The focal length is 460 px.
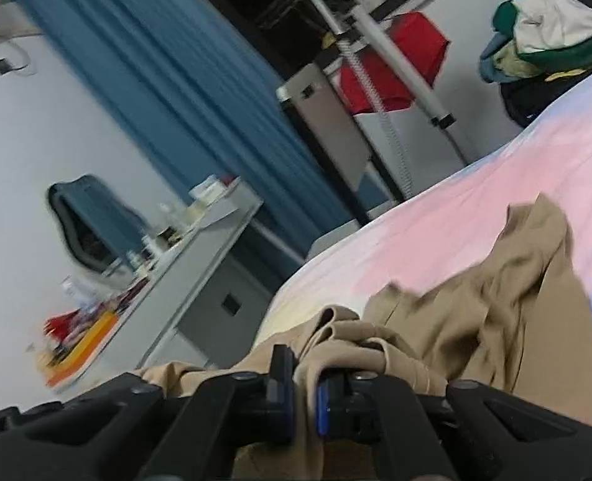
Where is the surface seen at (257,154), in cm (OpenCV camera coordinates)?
(-18.8, -42.5, 224.4)

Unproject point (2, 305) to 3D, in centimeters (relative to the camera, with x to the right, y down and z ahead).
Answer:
(-109.7, 23.8, 146.2)

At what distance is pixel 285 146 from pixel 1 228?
1.320 meters

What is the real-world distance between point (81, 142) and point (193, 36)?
760mm

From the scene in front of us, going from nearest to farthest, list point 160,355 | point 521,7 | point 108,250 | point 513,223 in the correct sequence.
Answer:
point 513,223
point 521,7
point 160,355
point 108,250

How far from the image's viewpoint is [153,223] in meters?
2.336

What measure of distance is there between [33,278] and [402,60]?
153.0cm

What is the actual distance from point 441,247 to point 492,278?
169 millimetres

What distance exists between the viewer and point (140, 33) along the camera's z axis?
6.667 feet

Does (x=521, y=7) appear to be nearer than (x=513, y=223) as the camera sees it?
No

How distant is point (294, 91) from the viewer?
1.208 metres

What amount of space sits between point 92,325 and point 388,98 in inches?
48.15

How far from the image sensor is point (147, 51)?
2.067 meters

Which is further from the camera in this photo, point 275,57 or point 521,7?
point 275,57

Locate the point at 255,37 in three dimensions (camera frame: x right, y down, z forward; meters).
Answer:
(-0.197, -0.998, 2.110)

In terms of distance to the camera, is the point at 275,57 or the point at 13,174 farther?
the point at 275,57

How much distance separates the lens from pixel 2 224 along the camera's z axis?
1.594 m

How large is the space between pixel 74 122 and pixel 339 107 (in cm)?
144.1

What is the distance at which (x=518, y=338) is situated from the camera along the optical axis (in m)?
0.355

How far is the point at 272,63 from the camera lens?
210.6 cm

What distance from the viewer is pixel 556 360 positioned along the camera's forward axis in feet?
1.011

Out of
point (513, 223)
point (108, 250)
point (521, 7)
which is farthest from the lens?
point (108, 250)

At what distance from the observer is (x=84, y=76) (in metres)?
2.194
